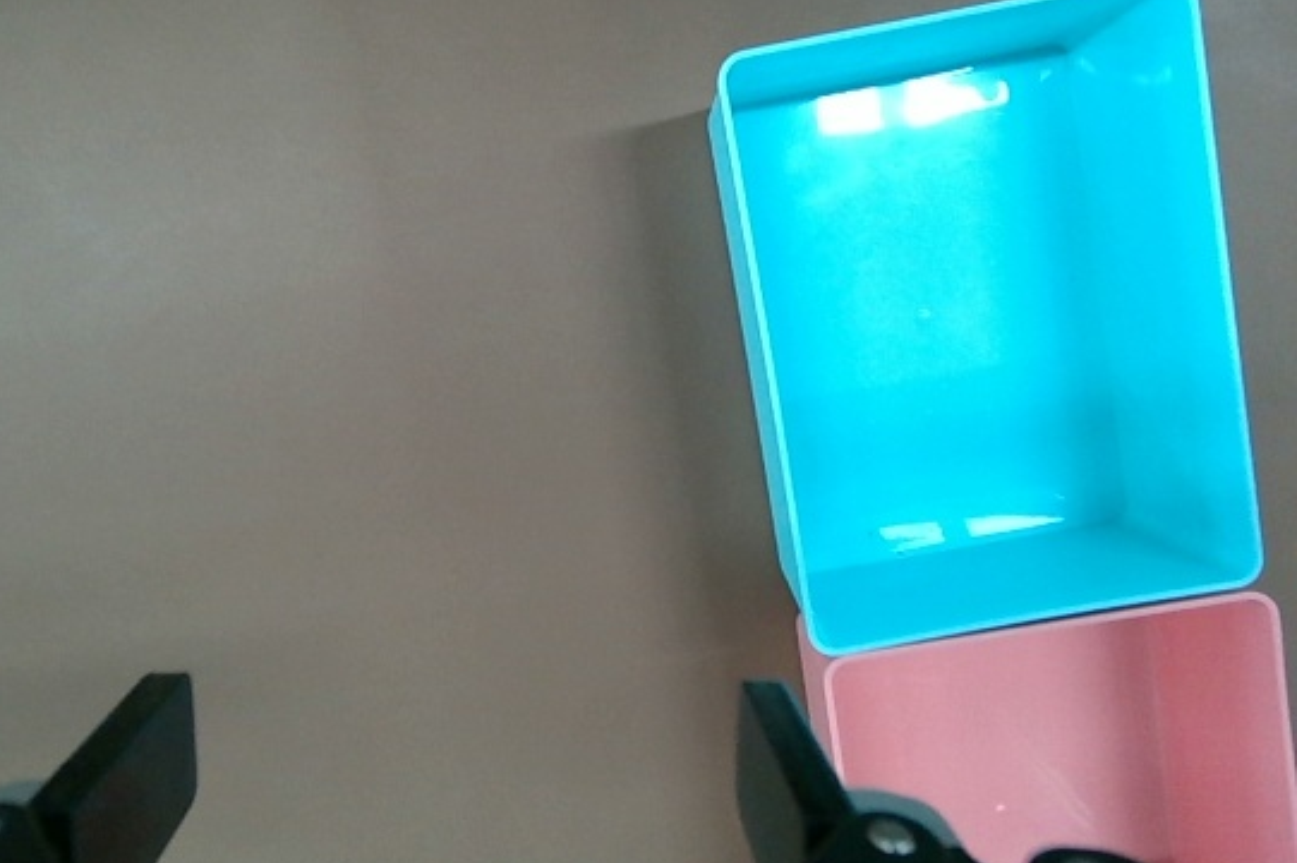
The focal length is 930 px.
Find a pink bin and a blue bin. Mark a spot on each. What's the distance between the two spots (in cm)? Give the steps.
Pink bin: pixel (1130, 732), depth ≈ 60.2 cm
Blue bin: pixel (974, 204), depth ≈ 57.9 cm
Gap across the image ≈ 36.0 cm
Depth gap = 60.2 − 57.9 = 2.3 cm
Distance = √(gap across the image² + depth gap²) = √(36.0² + 2.3²) = 36.1 cm
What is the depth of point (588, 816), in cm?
61.8
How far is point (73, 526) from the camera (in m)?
0.610
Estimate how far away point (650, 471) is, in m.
0.598
